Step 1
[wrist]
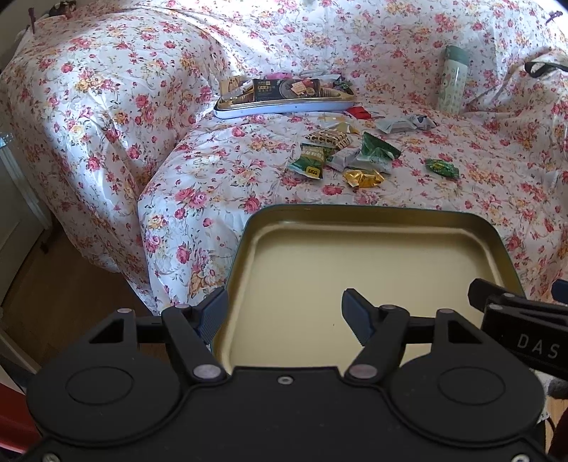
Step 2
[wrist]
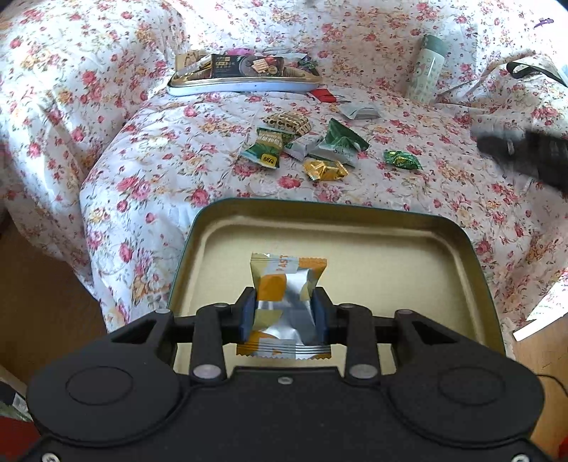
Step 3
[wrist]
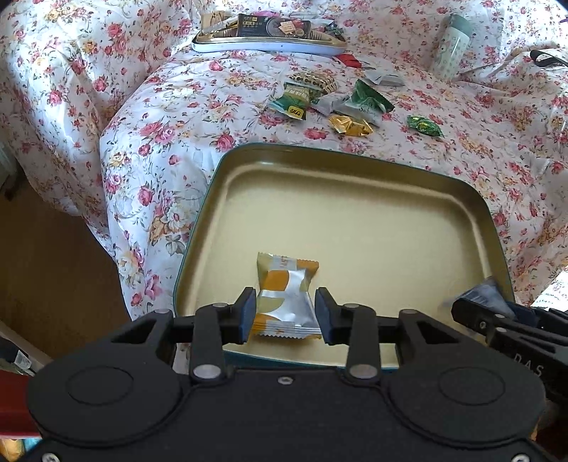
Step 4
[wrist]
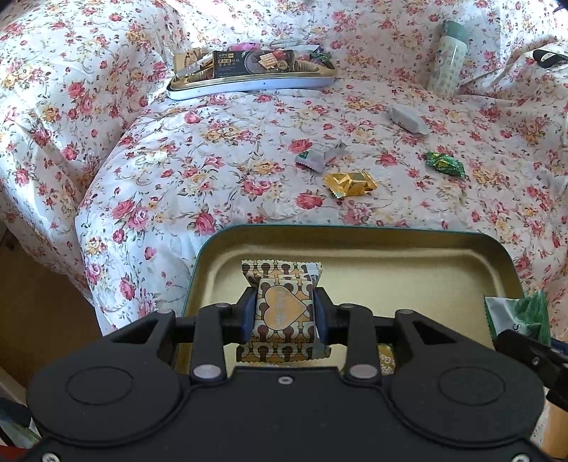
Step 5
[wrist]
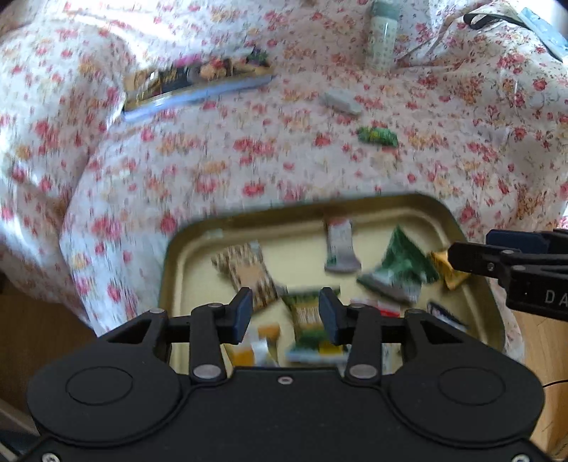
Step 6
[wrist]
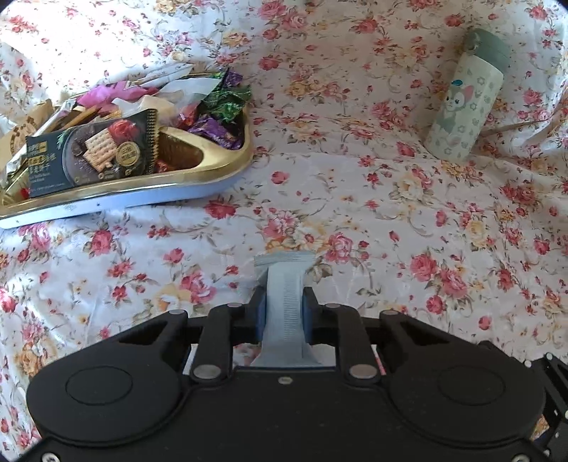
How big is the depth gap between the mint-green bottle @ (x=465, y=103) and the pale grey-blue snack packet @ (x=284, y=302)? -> 114 millimeters
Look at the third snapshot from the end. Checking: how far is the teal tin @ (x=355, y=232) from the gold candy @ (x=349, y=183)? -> 52 millimeters
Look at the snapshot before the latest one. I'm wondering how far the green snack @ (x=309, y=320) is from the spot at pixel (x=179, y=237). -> 153 millimeters
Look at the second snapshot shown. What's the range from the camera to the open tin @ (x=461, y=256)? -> 267 millimeters
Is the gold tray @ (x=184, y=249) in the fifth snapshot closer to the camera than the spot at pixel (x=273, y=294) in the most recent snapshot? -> no
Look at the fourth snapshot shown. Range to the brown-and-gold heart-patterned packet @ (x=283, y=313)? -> 129 millimeters
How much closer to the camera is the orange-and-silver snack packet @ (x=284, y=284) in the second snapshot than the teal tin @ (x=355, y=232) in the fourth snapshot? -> 88 millimeters
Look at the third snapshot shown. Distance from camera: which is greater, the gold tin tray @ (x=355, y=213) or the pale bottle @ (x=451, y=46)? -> the pale bottle
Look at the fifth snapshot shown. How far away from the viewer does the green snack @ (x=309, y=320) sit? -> 204 millimeters
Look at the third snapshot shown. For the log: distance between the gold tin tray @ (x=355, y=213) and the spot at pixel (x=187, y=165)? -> 180 millimeters
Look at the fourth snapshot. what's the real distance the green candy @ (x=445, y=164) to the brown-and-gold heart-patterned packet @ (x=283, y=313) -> 283 millimeters
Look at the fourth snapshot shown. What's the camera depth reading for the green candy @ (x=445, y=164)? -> 282 millimeters
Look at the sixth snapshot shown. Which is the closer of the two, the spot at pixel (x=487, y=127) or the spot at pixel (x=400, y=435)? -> the spot at pixel (x=400, y=435)
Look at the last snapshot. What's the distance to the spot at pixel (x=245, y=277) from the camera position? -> 176 millimeters
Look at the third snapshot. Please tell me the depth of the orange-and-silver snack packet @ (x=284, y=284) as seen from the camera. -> 195 millimeters
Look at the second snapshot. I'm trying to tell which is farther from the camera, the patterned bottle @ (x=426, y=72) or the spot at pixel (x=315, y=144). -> the patterned bottle @ (x=426, y=72)
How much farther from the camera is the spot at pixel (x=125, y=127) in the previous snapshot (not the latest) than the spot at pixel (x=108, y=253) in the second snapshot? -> 137 millimeters
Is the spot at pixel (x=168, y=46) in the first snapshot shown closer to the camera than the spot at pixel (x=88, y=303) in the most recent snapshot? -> no
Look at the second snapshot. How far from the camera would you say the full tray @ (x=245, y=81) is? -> 429 millimeters
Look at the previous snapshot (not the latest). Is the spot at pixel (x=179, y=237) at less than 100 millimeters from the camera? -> no
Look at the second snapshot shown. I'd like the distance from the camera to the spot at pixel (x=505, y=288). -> 320 millimeters
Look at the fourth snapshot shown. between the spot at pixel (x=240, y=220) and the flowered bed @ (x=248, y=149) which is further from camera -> the flowered bed @ (x=248, y=149)
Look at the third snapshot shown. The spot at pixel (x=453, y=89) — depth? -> 449 millimeters
